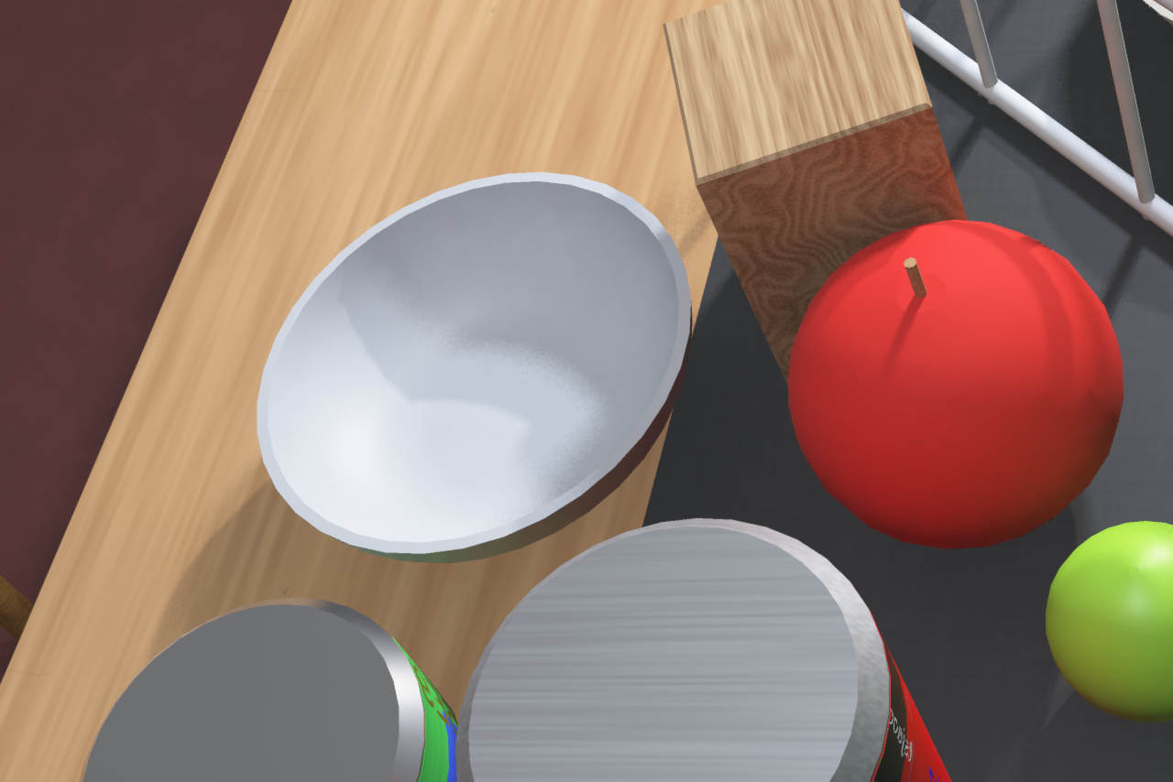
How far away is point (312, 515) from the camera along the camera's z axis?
1.605 feet

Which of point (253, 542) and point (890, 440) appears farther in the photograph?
point (253, 542)

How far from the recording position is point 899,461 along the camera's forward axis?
1.380 ft

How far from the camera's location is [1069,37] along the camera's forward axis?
0.538 metres

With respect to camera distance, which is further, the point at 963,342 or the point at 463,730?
the point at 963,342

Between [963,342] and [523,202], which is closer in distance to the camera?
[963,342]

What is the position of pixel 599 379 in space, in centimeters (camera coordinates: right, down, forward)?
(0.3, -0.3, 52.0)

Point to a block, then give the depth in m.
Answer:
(806, 141), 0.438 m

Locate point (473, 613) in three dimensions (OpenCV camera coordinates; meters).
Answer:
(-0.027, 0.053, 0.498)

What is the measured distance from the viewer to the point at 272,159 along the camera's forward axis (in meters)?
0.620

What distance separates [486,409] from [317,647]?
0.089m

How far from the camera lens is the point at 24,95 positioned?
2.083 metres

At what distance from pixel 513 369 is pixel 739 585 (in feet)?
0.647

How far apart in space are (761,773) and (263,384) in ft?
0.764

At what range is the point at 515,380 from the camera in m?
0.530

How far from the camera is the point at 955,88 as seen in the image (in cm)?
54.2

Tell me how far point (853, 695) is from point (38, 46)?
1938 millimetres

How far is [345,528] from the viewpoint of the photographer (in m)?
0.484
